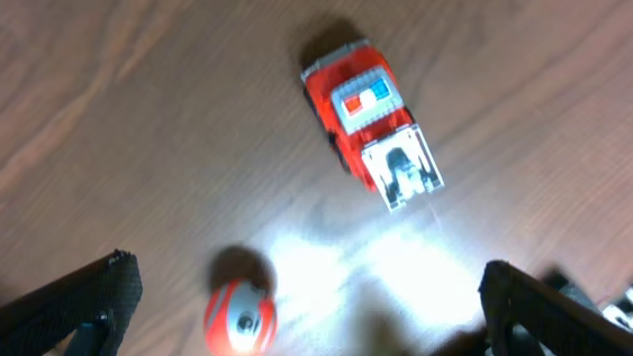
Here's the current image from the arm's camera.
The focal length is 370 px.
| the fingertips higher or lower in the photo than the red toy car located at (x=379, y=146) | lower |
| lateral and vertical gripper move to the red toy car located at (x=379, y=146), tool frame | right: 44 millimeters; down: 20 millimeters |
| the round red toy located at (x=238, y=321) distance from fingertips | 204 millimeters |
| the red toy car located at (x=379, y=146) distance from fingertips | 145 millimeters |
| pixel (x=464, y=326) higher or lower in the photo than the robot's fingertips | lower |
